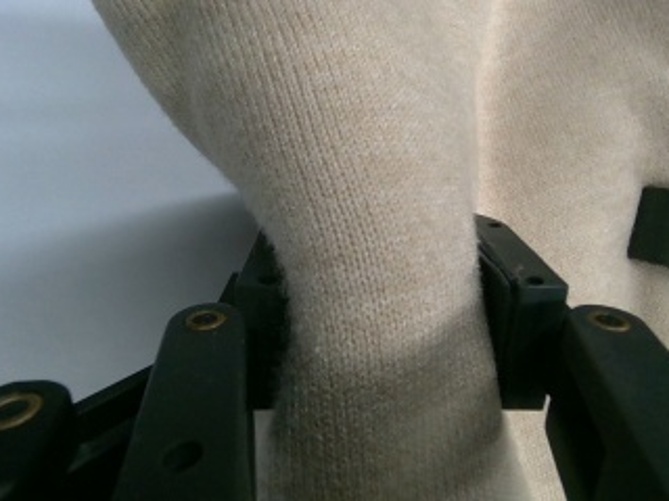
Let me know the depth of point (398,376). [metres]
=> Close to 0.075 metres.
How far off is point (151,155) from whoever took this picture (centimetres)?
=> The camera is 21.9 centimetres from point (151,155).
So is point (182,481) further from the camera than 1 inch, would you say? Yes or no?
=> Yes
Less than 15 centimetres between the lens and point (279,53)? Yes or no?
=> Yes
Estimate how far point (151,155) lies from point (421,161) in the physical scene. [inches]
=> Just about 6.9 inches.
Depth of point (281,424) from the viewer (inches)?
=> Point (281,424) sits about 3.1 inches away.
